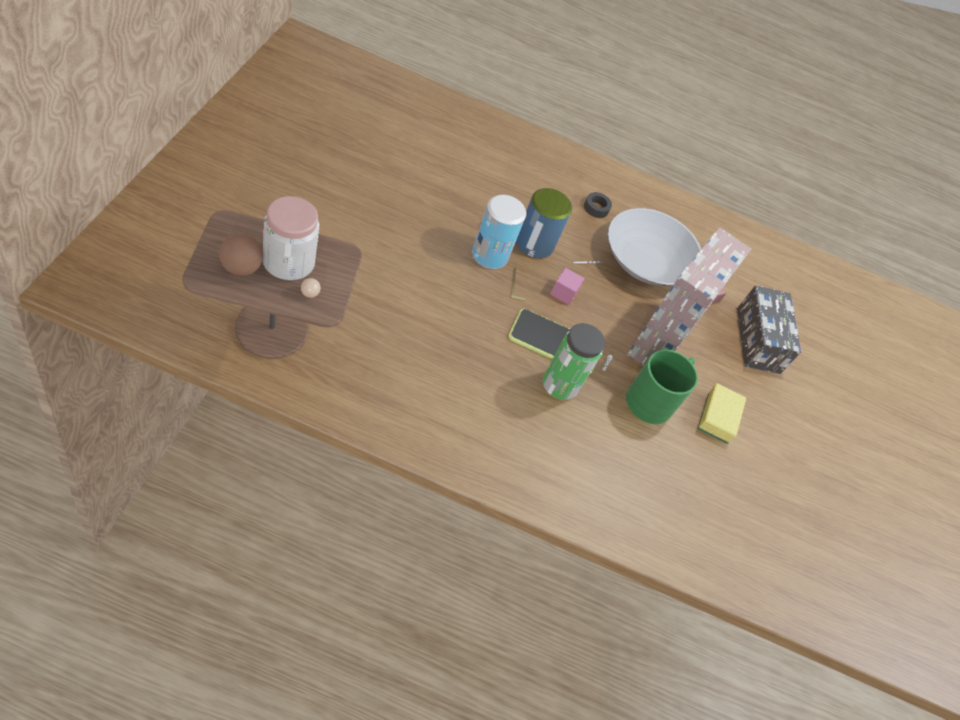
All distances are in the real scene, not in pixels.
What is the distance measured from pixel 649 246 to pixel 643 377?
373mm

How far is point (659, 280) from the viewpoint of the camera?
5.112 feet

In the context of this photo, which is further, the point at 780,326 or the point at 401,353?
the point at 780,326

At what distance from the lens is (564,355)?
4.194 feet

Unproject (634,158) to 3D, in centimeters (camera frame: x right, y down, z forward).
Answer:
(60.0, -78.3, 327.9)

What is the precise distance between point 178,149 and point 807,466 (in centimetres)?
119.9

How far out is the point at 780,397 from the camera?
147.3 centimetres

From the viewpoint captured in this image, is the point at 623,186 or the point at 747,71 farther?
the point at 747,71

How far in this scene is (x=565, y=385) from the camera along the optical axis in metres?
1.32

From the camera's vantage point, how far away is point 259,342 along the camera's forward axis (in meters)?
1.28

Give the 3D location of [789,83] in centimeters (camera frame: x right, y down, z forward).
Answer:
(141.2, -126.1, 385.0)

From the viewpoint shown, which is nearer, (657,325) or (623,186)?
(657,325)

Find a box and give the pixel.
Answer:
(690,295)

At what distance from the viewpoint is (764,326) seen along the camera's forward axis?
146.1 centimetres

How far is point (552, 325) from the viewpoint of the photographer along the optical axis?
143.2 centimetres

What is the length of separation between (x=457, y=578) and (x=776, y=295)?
1098mm

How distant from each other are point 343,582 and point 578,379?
3.440 ft

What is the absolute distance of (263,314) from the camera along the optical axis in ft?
4.29
